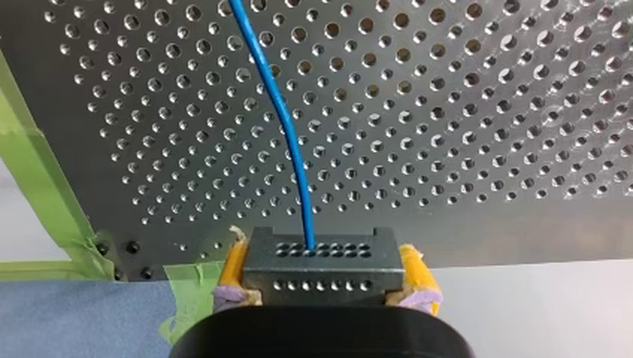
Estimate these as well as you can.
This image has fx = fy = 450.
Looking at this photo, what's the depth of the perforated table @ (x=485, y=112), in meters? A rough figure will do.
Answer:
Approx. 0.29 m.
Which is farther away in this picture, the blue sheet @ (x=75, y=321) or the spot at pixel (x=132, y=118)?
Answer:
The blue sheet @ (x=75, y=321).
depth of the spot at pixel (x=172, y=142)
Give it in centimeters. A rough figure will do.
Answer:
Approx. 32 cm.
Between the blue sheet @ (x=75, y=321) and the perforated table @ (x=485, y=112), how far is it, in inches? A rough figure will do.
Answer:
Approx. 18 in.
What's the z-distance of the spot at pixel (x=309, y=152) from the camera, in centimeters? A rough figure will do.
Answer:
Approx. 32 cm.
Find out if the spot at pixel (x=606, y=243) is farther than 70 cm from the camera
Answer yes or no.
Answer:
No.
